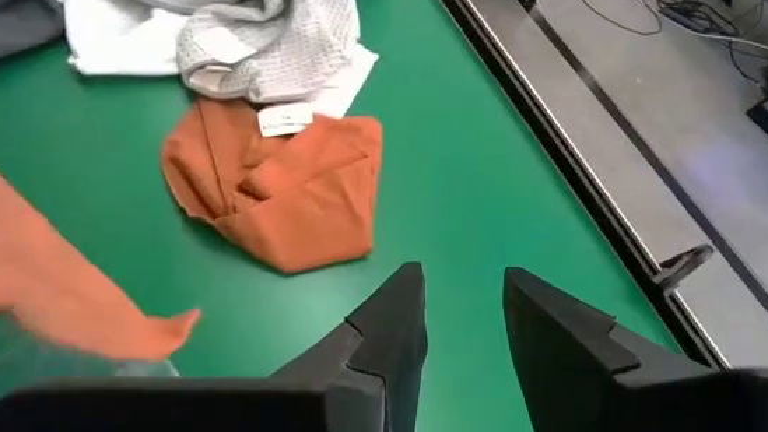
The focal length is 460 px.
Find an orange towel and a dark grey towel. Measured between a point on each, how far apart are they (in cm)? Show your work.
Orange towel: pixel (281, 189), depth ≈ 39.0 cm
Dark grey towel: pixel (14, 9), depth ≈ 39.6 cm
Gap in the image plane ≈ 28.6 cm
Depth gap = 39.6 - 39.0 = 0.6 cm
Straight-line distance = √(gap in the image plane² + depth gap²) = √(28.6² + 0.6²) = 28.6 cm
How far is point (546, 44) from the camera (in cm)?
207.2
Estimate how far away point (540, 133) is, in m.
0.55
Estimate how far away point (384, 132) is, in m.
0.48
